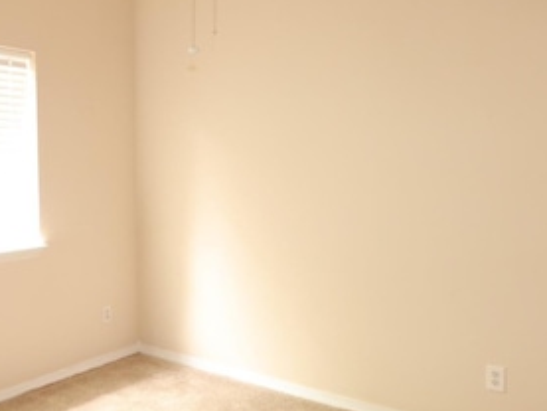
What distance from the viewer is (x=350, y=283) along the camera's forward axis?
10.1 feet

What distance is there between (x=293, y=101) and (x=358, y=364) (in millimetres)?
1497

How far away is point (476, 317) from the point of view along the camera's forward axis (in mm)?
2779

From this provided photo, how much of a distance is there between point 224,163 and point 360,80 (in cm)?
96

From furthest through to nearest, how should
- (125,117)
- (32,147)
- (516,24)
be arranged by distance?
1. (125,117)
2. (32,147)
3. (516,24)

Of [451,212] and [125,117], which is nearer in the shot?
[451,212]

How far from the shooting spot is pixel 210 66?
11.1 ft

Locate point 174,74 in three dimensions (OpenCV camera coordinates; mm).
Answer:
(-676, -876, 3546)

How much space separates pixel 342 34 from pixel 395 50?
31cm

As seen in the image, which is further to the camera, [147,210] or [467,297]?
[147,210]

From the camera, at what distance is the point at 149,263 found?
380cm

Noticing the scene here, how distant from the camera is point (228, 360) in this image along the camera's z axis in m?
3.51

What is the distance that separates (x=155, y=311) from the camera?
3815 millimetres

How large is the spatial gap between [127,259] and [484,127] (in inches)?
94.4

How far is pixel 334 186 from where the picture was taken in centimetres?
307

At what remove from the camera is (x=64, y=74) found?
10.6ft

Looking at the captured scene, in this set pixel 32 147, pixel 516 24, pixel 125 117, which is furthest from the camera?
pixel 125 117

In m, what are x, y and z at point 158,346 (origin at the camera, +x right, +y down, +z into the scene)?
(-0.84, 1.02, 3.82)

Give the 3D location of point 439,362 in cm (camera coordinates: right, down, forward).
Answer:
(79, 78, 288)

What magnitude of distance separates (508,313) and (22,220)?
2654mm

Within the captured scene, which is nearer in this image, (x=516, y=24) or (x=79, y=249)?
(x=516, y=24)

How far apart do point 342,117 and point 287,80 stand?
401 millimetres

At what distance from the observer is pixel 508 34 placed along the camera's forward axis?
2616 mm
